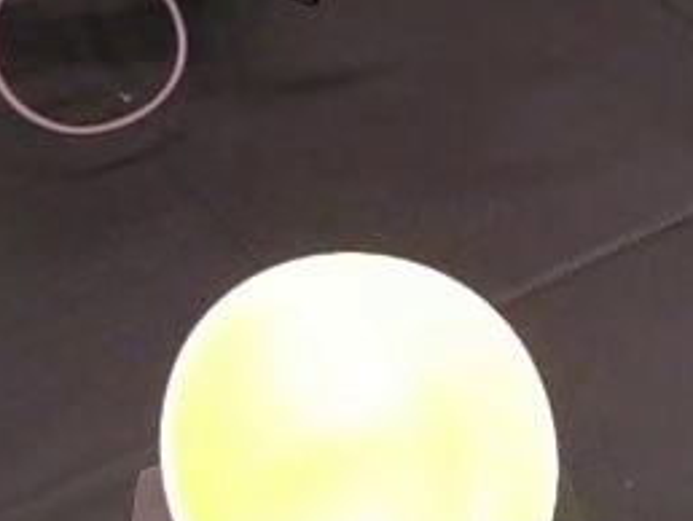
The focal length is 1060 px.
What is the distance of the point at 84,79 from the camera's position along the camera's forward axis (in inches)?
19.52

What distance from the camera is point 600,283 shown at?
1.428 ft

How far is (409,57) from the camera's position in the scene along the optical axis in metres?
0.534

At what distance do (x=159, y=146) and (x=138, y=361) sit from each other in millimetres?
120

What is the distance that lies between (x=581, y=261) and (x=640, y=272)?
0.079ft

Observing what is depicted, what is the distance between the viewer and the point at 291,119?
1.608 ft

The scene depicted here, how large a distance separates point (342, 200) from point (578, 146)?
12.0 cm

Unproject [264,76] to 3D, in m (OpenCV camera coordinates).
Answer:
(-0.040, -0.090, 0.512)

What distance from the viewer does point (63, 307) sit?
1.308 ft

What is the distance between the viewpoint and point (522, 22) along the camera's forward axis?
0.566 metres

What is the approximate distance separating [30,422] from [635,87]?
33.6 centimetres

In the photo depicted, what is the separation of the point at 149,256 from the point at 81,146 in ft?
0.245

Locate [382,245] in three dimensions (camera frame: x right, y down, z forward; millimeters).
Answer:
(14, -7, 439)

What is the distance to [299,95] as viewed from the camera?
50.4 centimetres

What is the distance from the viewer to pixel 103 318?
0.397 metres

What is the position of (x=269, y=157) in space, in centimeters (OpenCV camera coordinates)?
(-3.5, -4.7, 47.0)

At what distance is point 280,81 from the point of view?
50.9 centimetres

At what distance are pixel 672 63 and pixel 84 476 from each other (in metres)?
0.368
